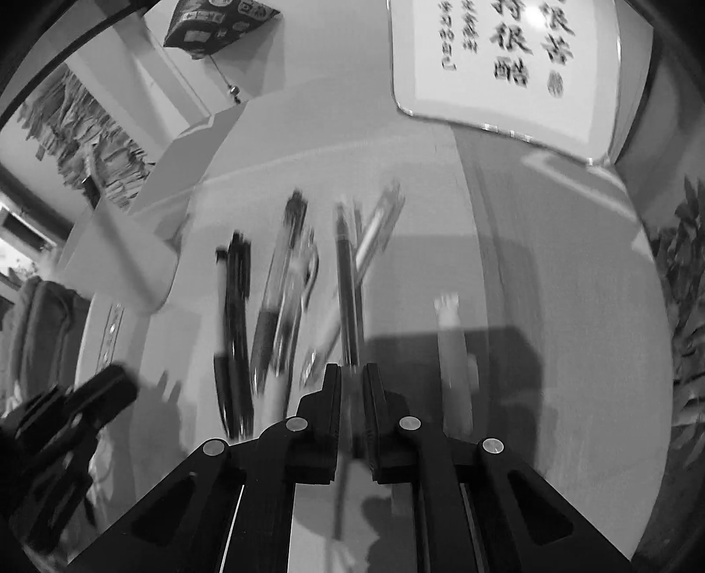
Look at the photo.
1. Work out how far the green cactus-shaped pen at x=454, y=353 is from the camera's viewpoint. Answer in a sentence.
The distance between the lens and the green cactus-shaped pen at x=454, y=353 is 116 millimetres.
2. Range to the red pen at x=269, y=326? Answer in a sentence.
From the lens, the red pen at x=269, y=326 is about 148 millimetres away.
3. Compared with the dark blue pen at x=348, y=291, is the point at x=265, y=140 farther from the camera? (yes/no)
Yes
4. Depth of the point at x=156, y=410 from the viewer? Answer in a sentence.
Measured from the camera, the point at x=156, y=410 is 155 millimetres away.
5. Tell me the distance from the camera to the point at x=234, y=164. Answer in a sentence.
The camera sees the point at x=234, y=164 at a depth of 233 millimetres.
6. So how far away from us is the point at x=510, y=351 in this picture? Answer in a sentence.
As far as I can tell, the point at x=510, y=351 is 116 millimetres from the camera.
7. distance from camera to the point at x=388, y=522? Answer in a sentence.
From the lens, the point at x=388, y=522 is about 100 millimetres away.
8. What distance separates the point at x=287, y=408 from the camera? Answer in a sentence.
In this image, the depth of the point at x=287, y=408 is roughly 135 millimetres.
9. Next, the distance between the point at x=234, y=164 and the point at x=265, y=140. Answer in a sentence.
Between the point at x=234, y=164 and the point at x=265, y=140, the distance is 40 millimetres.
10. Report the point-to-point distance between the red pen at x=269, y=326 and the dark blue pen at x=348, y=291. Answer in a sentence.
Taking depth into account, the red pen at x=269, y=326 and the dark blue pen at x=348, y=291 are 49 millimetres apart.
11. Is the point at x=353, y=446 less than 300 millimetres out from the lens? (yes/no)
Yes
